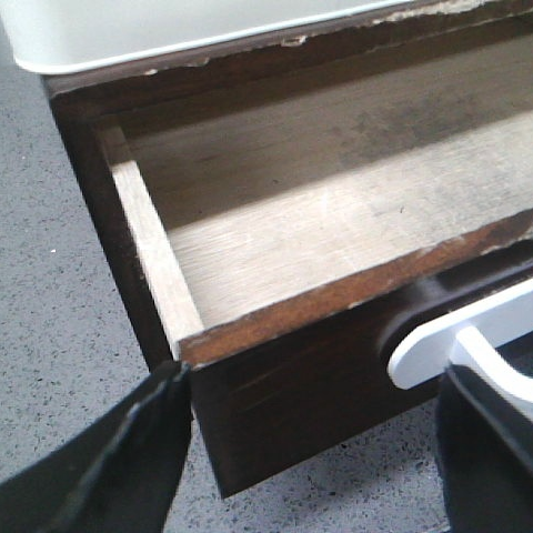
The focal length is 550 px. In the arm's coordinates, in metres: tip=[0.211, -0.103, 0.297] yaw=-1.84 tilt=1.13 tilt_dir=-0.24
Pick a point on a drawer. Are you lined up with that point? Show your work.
Drawer: pixel (297, 200)
Spot straight below the gripper: (319, 523)
Offset right in the picture ≈ -0.013 m
Offset up in the picture ≈ 0.147 m
Picture right, in the arm's axes = (cos(yaw), sin(yaw)) = (cos(-1.84), sin(-1.84)) = (-0.266, -0.964)
Picture up, in the arm's axes = (-sin(yaw), cos(yaw)) = (0.964, -0.266)
Move = offset right × picture right + offset up × picture up = -0.013 × (-0.266, -0.964) + 0.147 × (0.964, -0.266) = (0.145, -0.027) m
Goal = tip + move = (0.211, -0.103) + (0.145, -0.027) = (0.356, -0.130) m
Distance to move = √(0.145² + (-0.027)²) = 0.147 m
Lined up (within 0.02 m)? 0.147 ≥ 0.02, so no
